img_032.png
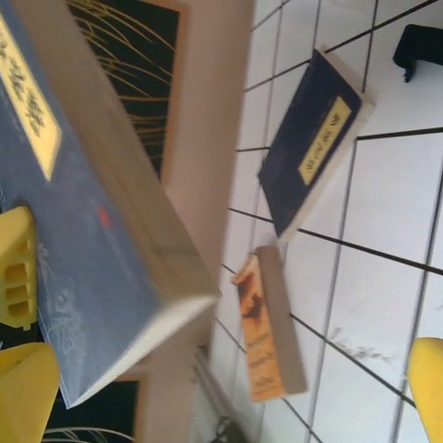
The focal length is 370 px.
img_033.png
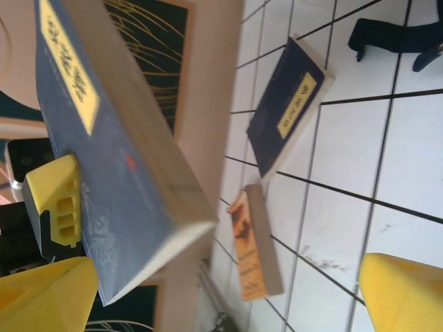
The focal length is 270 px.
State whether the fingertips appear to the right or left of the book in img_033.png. left
